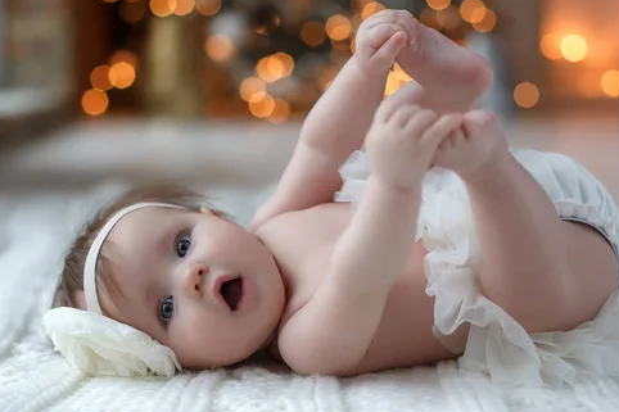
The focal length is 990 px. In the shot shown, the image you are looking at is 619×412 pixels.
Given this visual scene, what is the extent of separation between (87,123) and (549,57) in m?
2.17

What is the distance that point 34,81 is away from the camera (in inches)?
144

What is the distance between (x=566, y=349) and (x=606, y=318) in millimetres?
69

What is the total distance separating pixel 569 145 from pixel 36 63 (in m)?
1.95

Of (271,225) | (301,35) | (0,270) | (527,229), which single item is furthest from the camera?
(301,35)

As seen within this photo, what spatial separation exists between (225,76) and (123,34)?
0.58m

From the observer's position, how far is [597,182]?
92cm

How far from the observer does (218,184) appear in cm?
213

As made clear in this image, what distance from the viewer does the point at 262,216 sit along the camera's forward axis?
101cm

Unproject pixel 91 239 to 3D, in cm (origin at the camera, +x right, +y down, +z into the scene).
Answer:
(-19, 3, 87)

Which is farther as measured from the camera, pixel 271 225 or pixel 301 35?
pixel 301 35

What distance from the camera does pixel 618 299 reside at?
0.86 metres

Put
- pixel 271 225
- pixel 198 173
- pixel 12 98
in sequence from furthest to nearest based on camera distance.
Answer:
pixel 12 98
pixel 198 173
pixel 271 225

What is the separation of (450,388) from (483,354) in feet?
0.23

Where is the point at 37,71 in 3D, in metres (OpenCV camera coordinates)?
(-1.01, -0.50, 3.70)

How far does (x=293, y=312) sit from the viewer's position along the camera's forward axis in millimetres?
825

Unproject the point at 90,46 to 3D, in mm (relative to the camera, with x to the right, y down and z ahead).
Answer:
(-994, -723, 4498)

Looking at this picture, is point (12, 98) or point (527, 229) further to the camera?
point (12, 98)

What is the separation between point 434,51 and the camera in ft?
2.85

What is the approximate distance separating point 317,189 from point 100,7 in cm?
377

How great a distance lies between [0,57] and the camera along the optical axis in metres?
3.33

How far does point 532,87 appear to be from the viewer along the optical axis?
15.5ft
